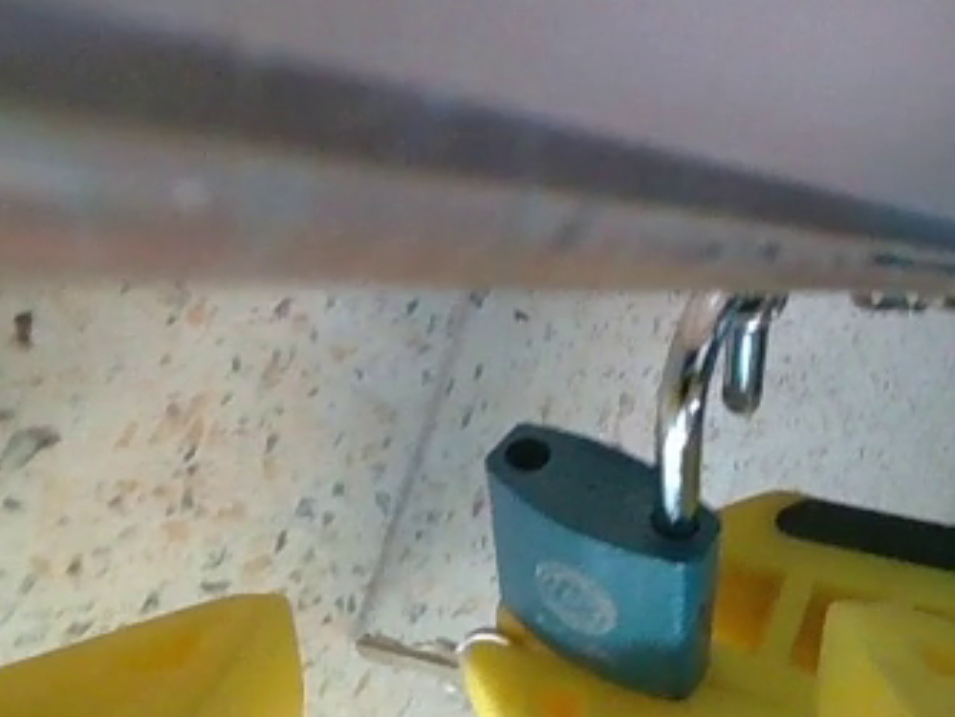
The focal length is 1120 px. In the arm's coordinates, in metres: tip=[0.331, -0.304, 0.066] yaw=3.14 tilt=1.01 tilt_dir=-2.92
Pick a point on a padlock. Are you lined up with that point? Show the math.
Padlock: at (609, 537)
Where the gripper would land if it went straight down: (147, 480)
Gap right in the image: about 0.015 m
Gap up in the image: about 0.002 m
Image right, in the arm's axes = (cos(yaw), sin(yaw)) = (cos(3.14), sin(3.14)) = (-1.000, 0.002)
Image up, in the arm's axes = (-sin(yaw), cos(yaw)) = (-0.002, -1.000)
Move = gap right * image right + gap up * image up = 0.015 * (-1.000, 0.002) + 0.002 * (-0.002, -1.000) = (-0.015, -0.002) m
New position = tip + move = (0.331, -0.304) + (-0.015, -0.002) = (0.316, -0.306) m
Distance to move = sqrt((-0.015)^2 + (-0.002)^2) = 0.015 m
Lined up (within 0.02 m)? 0.015 < 0.02, so yes
